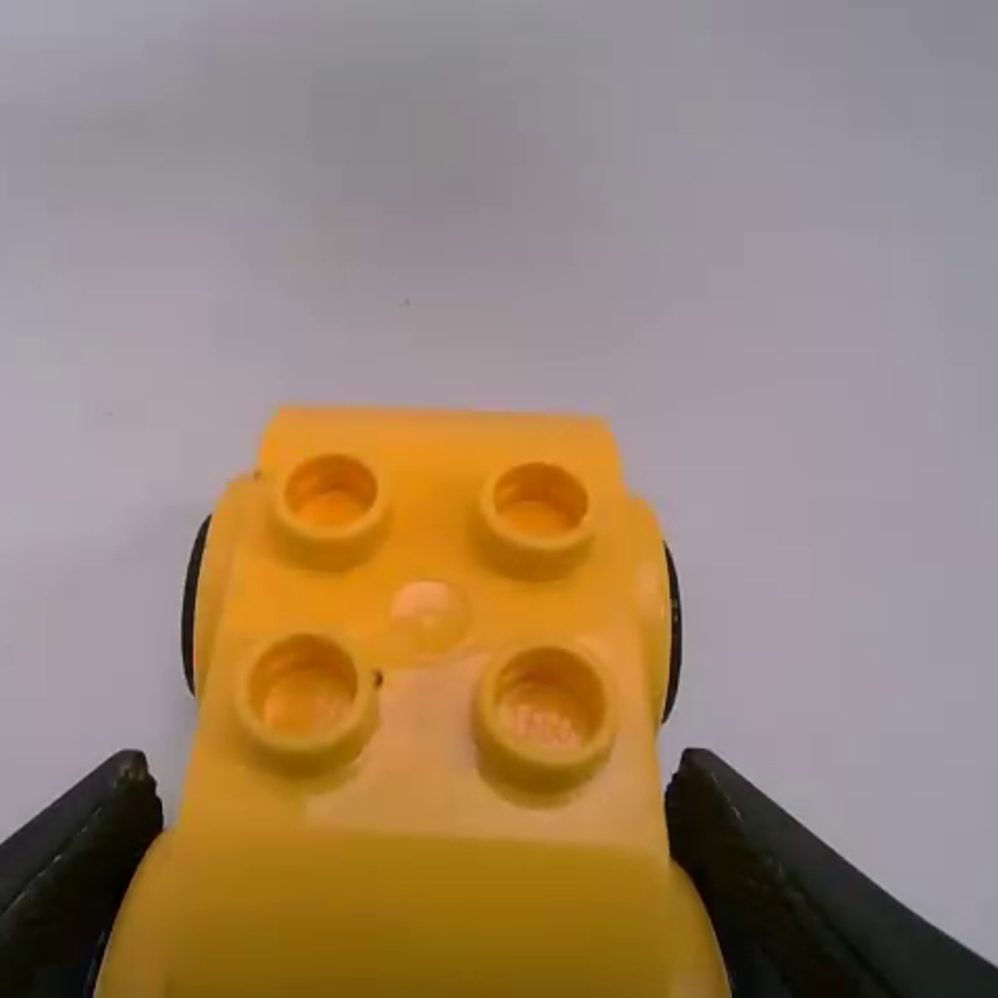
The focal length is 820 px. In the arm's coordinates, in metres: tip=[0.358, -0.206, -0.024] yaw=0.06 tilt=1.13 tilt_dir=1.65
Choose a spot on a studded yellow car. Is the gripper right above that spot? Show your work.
Studded yellow car: pixel (431, 710)
Going straight down, the gripper lands at: (400, 801)
Offset right in the picture: about 0.005 m
Offset up in the picture: about -0.006 m, after correcting for the viewing angle (in raw pixels, the point is above the landing spot)
Picture right, in the arm's axes = (cos(yaw), sin(yaw)) = (cos(0.06), sin(0.06)) = (0.998, 0.060)
Picture up, in the arm's axes = (-sin(yaw), cos(yaw)) = (-0.060, 0.998)
Move = offset right * picture right + offset up * picture up = 0.005 * (0.998, 0.060) + (-0.006) * (-0.060, 0.998) = (0.005, -0.006) m
Target = tip + move = (0.358, -0.206) + (0.005, -0.006) = (0.363, -0.212) m
Length of the move = sqrt(0.005^2 + (-0.006)^2) = 0.008 m
Lined up (within 0.02 m)? 0.008 < 0.02, so yes
